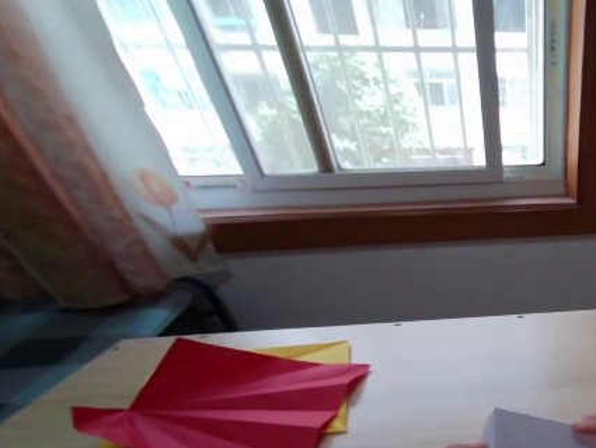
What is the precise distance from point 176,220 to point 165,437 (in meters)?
0.773

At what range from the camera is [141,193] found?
115.7 centimetres

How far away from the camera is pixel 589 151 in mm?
957

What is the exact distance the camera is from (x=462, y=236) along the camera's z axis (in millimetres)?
1156

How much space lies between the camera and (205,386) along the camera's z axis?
0.533m

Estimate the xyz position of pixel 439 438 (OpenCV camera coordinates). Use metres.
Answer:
(0.103, 0.255, 0.376)

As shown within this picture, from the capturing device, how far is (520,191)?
1080mm

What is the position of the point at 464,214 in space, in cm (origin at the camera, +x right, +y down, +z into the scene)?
(36.6, -6.2, 113.1)

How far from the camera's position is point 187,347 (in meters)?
0.578

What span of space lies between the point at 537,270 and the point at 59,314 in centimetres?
101.2

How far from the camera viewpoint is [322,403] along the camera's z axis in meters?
0.459

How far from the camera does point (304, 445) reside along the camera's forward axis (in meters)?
0.394

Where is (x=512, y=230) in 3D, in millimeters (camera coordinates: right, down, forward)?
(481, -20, 1098)

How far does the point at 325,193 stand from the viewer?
1.193 m
